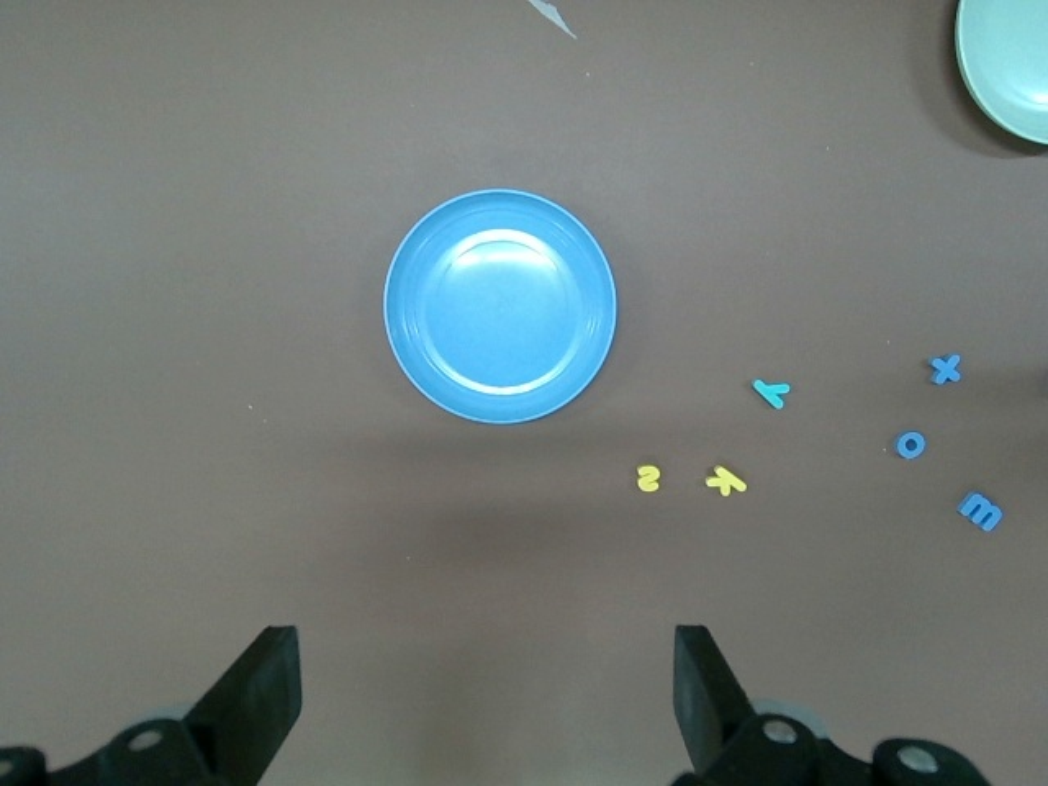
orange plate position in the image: Not in frame.
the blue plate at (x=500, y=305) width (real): 19.8 cm.
